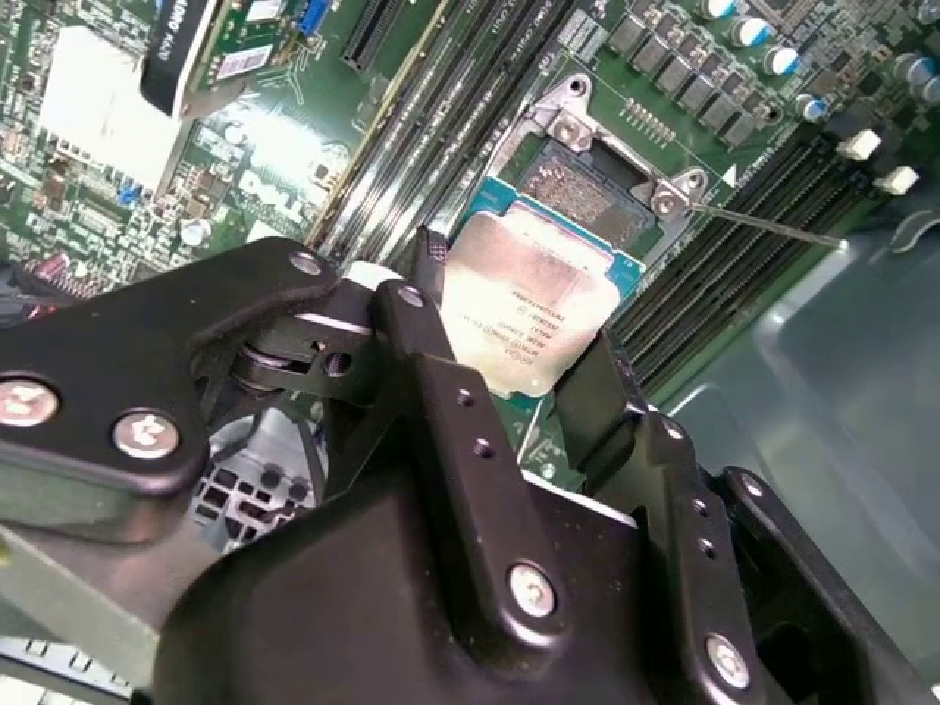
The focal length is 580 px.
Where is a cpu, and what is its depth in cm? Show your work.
Location: (530, 303)
Edges: (447, 254), (589, 340)
Span in the image = √((589 − 447)² + (340 − 254)²) = 166 px
Real span ≈ 4.3 cm
Distance from the camera = focal length × real span / span in the image = 580 × 4.3 / 166 = 15.0 cm
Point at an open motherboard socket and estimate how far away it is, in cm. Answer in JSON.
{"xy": [588, 184], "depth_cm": 21.5}
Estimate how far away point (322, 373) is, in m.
0.108
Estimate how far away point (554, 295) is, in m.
0.146
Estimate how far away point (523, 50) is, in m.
0.195
